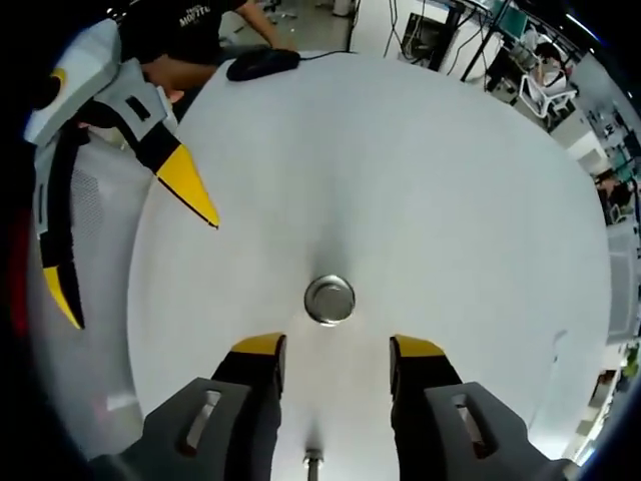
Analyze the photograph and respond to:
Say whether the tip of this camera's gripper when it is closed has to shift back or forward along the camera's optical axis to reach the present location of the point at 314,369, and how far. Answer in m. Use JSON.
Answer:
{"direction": "forward", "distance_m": 0.024}

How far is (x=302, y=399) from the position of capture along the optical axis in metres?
0.143

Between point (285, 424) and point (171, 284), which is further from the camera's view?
point (171, 284)

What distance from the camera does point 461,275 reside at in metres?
0.169

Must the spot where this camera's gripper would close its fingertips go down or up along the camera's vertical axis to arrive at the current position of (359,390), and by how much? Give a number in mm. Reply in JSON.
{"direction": "down", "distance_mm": 59}

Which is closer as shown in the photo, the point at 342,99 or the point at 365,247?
the point at 365,247

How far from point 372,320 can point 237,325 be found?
0.360 ft

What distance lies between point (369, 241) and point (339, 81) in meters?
0.219

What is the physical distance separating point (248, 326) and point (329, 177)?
0.146 meters

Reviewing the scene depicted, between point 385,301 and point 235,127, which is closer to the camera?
point 385,301

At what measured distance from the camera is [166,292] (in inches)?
6.24

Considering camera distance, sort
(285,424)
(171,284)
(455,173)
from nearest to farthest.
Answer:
(285,424) < (171,284) < (455,173)

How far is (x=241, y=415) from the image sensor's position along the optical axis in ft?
0.149

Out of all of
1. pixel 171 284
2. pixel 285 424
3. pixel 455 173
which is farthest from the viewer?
pixel 455 173

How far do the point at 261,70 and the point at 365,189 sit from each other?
0.233 m

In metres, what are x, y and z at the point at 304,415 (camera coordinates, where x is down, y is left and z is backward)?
(0.147, 0.021, -0.139)

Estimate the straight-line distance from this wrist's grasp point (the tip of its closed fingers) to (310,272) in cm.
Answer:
6.1

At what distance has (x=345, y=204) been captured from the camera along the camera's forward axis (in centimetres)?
18.1

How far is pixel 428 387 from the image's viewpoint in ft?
0.193

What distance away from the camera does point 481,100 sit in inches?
9.26

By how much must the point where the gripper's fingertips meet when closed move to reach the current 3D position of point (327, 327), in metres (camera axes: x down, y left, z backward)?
(0.003, 0.005, -0.032)

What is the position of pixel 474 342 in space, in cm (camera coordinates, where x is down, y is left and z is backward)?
(9.5, -14.1, -15.4)

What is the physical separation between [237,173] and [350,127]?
0.410ft

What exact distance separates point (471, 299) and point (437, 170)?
13.4cm

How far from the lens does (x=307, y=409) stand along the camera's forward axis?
14.0 cm

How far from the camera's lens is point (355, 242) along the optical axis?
0.173 meters

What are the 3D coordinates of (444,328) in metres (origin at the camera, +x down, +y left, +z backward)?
(0.074, -0.102, -0.158)
